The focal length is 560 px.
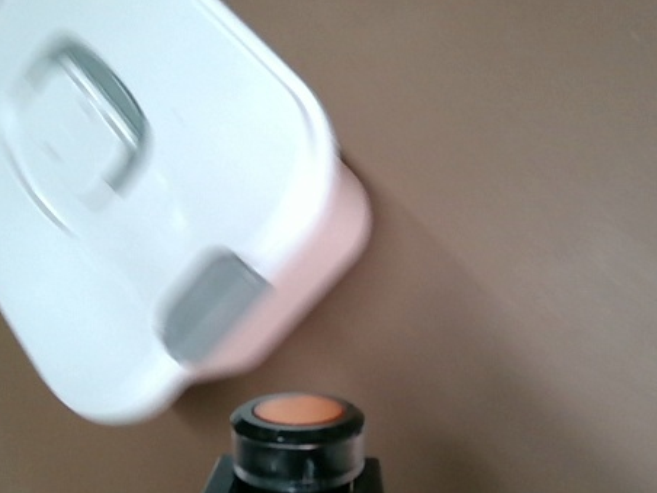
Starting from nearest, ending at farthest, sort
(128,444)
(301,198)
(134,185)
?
(301,198) → (134,185) → (128,444)

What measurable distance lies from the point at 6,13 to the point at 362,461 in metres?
0.42

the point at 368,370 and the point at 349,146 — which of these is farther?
the point at 349,146

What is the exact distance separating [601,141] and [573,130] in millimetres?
20

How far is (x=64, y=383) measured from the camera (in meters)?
0.34

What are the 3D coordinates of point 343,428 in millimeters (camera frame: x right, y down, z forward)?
(4, 45, 135)

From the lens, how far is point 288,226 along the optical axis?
293 mm

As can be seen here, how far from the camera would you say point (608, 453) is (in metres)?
0.34

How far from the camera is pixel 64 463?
0.52 metres

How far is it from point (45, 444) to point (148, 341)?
31.3 centimetres

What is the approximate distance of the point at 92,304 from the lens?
336mm

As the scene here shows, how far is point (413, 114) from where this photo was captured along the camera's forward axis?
43.7cm

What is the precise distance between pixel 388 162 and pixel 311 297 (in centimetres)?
12.0

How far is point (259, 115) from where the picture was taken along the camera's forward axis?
0.31 metres

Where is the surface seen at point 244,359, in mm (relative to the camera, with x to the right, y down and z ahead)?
(-66, 89, 438)

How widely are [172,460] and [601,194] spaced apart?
39.8cm

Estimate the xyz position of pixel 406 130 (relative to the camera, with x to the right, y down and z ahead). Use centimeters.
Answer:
(6.0, -8.8, 43.7)

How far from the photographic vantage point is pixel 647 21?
380 millimetres

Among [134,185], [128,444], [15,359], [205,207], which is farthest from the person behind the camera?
[15,359]

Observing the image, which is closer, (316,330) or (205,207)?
(205,207)

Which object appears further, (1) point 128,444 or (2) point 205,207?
(1) point 128,444

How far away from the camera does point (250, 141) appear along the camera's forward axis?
1.007ft

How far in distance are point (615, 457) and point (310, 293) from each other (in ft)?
0.77
